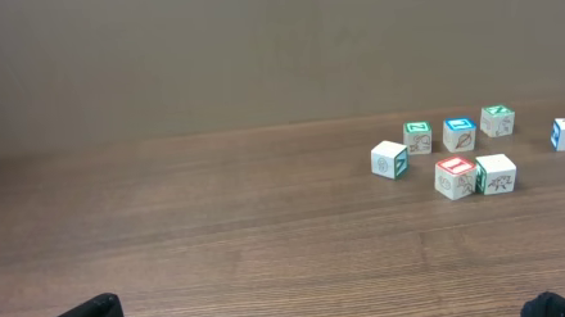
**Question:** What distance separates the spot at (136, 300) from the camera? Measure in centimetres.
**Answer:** 35.3 centimetres

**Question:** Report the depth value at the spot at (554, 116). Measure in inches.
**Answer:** 20.6 inches

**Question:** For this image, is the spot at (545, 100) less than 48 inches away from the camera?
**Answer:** yes

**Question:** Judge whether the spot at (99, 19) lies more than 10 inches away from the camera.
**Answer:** yes

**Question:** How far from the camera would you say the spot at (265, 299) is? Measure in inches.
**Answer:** 13.0 inches

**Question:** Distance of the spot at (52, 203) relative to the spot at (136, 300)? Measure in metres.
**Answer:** 0.240 metres

